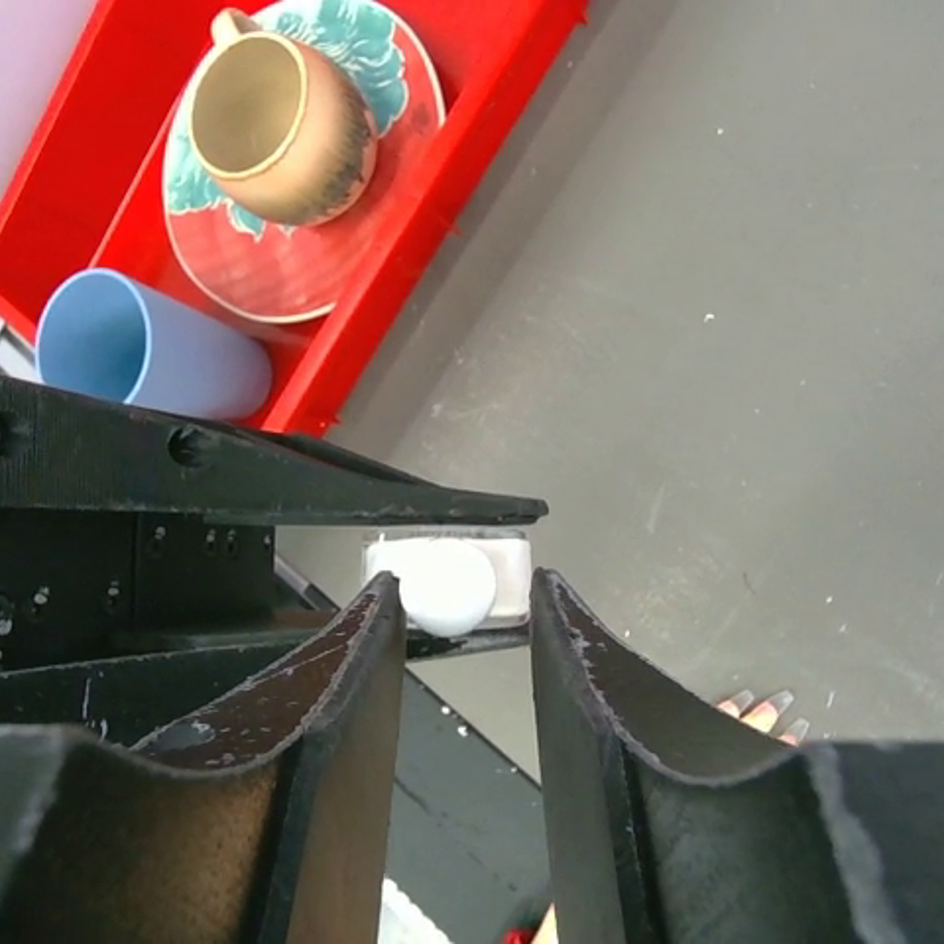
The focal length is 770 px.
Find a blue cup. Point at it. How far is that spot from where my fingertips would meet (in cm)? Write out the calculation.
Where the fingertips would meet: pixel (468, 583), depth ≈ 14.9 cm
Blue cup: pixel (118, 343), depth ≈ 47.4 cm
Ahead = object depth - fingertip depth = 47.4 - 14.9 = 32.5 cm
Right of the fingertips ≈ -22.4 cm
Down from the fingertips ≈ -10.4 cm
Distance = √(ahead² + right² + down²) = √(32.5² + (-22.4)² + (-10.4)²) = 40.8 cm
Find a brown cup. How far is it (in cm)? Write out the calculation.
Pixel: (311, 162)
Edge pixels: (196, 87), (370, 174)
Span in the image = √((370 - 196)² + (174 - 87)²) = 195 px
Physical span ≈ 11.1 cm
Distance = focal length · physical span / span in the image = 770 · 11.1 / 195 = 43.8 cm
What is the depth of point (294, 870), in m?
0.06
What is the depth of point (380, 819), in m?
0.11
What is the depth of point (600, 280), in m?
0.46
